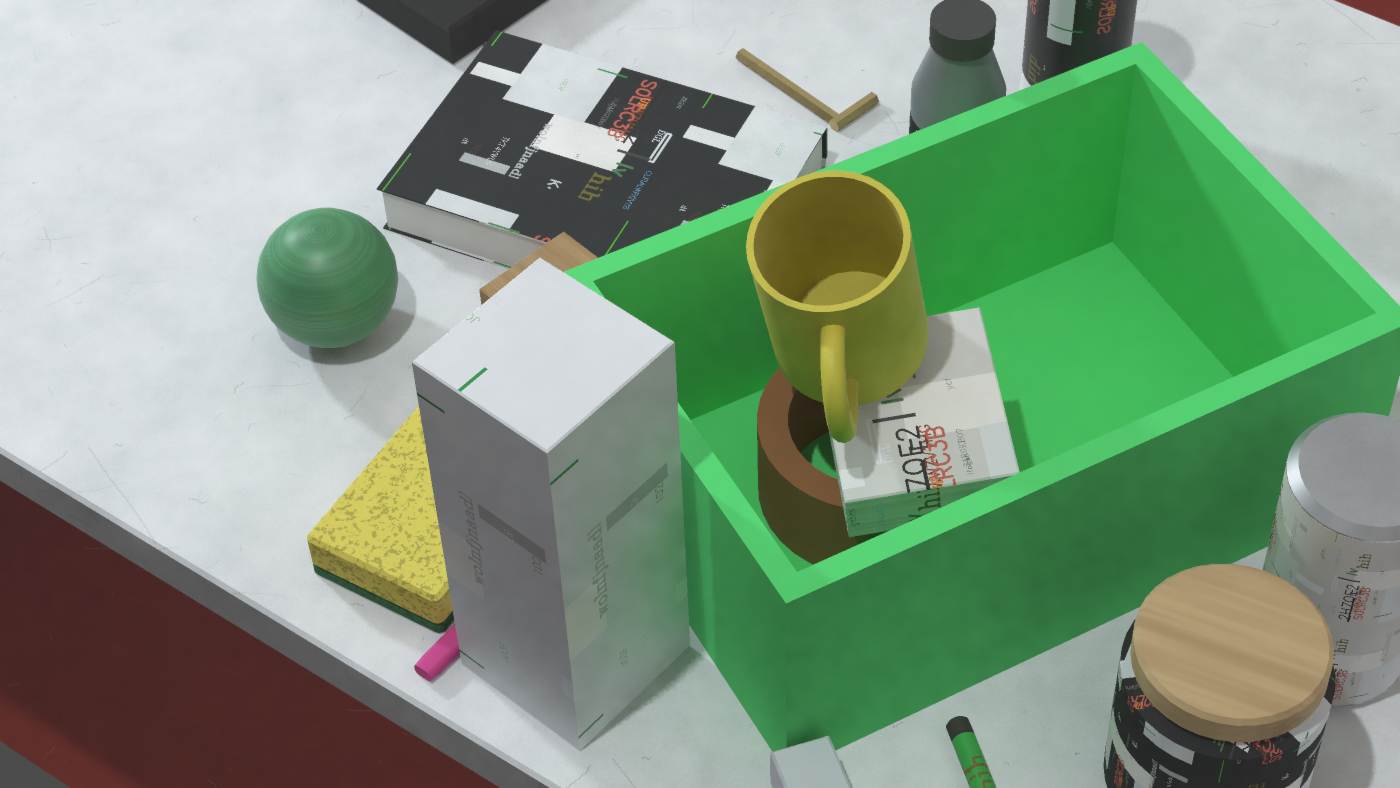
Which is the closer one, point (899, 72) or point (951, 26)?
point (951, 26)

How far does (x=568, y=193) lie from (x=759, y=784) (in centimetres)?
33.6

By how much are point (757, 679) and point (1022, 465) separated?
0.621 ft

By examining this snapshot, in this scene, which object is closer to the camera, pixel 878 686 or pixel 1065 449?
pixel 878 686

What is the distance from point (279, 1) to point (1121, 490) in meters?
0.594

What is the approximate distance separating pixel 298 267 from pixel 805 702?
1.080 ft

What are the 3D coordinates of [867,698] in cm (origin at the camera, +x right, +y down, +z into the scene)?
(6.9, 12.6, 109.2)

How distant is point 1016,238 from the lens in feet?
4.113

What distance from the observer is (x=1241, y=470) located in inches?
43.86

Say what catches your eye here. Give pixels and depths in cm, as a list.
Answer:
- mug (834, 263): 114.6 cm
- box (558, 497): 98.6 cm

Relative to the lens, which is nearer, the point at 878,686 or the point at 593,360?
the point at 593,360

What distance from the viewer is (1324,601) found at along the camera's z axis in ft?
3.486

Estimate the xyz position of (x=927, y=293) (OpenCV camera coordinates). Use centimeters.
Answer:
(10.8, -4.8, 124.9)

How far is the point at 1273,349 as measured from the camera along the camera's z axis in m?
1.191

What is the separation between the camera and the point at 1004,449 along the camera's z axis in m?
1.104

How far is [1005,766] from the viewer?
3.615ft

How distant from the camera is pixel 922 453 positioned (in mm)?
1107

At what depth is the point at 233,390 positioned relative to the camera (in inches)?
49.23
